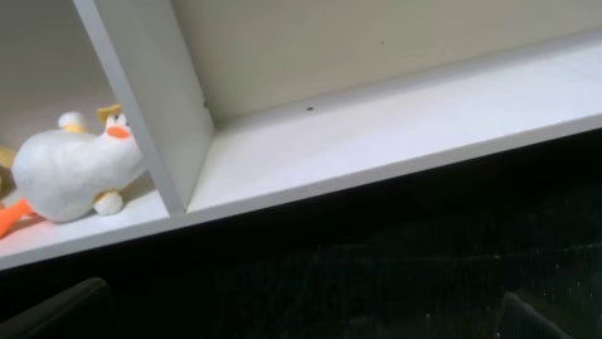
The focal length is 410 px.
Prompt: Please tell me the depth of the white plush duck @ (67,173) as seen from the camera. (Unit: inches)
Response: around 12.8in

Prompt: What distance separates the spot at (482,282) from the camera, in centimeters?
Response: around 30.6cm

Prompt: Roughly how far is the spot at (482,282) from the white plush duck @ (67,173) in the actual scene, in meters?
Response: around 0.330m

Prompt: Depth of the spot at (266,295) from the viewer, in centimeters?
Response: around 35.1cm

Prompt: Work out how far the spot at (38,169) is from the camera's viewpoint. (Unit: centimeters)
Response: around 32.5cm

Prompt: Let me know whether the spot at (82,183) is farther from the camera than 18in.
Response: no

